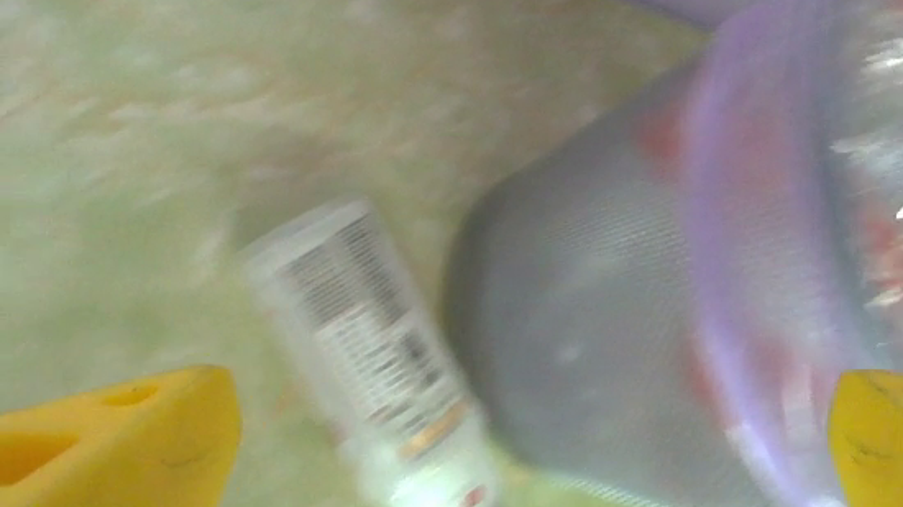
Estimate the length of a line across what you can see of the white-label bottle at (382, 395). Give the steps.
True size ≈ 6.1 cm
Endpoints: (334, 421), (452, 359)
Size in pixels = √((452 − 334)² + (421 − 359)²) = 133 px
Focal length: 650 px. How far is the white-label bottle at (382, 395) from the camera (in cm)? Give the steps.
Distance = focal length × true size ÷ size in pixels = 650 × 6.1 ÷ 133 = 29.8 cm
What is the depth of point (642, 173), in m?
0.26
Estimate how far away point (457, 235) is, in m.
0.41
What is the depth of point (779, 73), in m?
0.18
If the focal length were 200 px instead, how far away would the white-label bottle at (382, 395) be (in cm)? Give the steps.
Distance = focal length × true size ÷ size in pixels = 200 × 6.1 ÷ 133 = 9.2 cm
